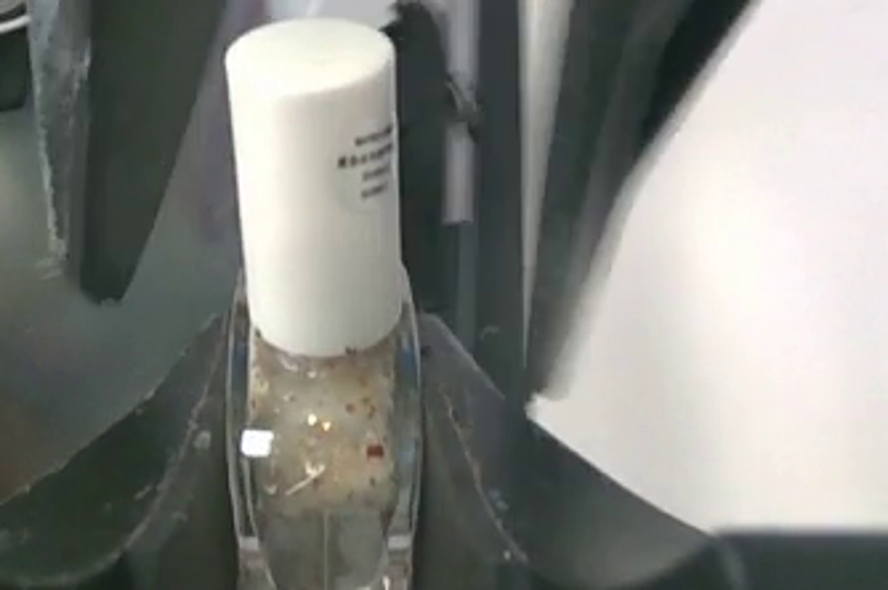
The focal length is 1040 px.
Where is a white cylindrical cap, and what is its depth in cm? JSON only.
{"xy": [309, 81], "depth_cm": 9.3}
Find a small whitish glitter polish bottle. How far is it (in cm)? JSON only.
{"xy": [325, 405], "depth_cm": 11.1}
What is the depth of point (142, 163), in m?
0.125
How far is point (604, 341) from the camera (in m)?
0.559
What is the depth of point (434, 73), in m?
0.563
